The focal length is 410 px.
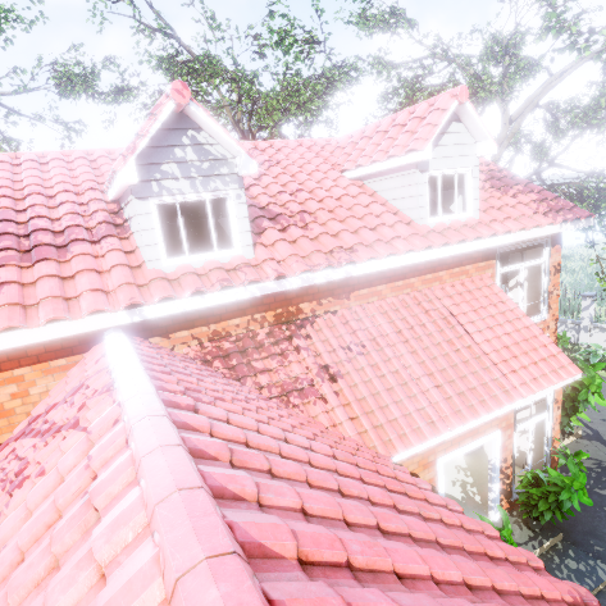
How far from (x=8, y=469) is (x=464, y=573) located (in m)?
5.10

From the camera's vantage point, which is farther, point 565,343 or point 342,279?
point 565,343

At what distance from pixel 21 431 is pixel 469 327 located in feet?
28.7

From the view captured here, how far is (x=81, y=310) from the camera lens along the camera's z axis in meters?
5.97

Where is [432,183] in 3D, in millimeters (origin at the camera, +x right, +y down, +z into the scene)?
(3013, -2751, 9990)

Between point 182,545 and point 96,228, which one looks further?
point 96,228

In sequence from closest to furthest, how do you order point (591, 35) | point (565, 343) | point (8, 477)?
1. point (8, 477)
2. point (591, 35)
3. point (565, 343)

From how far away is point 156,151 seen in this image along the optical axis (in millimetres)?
6749

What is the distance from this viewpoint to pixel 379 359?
813cm

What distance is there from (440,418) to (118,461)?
609 cm

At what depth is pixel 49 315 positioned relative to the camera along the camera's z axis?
5676mm

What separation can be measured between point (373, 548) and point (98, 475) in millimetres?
2119

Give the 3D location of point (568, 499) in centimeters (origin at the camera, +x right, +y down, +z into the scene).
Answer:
(496, 368, 757)

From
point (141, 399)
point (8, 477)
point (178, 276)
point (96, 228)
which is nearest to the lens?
point (141, 399)

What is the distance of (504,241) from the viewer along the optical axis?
33.1ft

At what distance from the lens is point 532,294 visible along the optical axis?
13.1 m

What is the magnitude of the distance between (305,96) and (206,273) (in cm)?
1178

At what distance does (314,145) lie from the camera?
12883mm

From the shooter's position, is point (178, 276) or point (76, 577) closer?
point (76, 577)

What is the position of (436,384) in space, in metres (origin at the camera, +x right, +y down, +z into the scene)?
(2.62, 1.64, 8.09)

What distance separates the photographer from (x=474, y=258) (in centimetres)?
1059

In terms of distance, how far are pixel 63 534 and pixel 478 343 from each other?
854cm

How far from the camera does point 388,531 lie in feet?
10.4
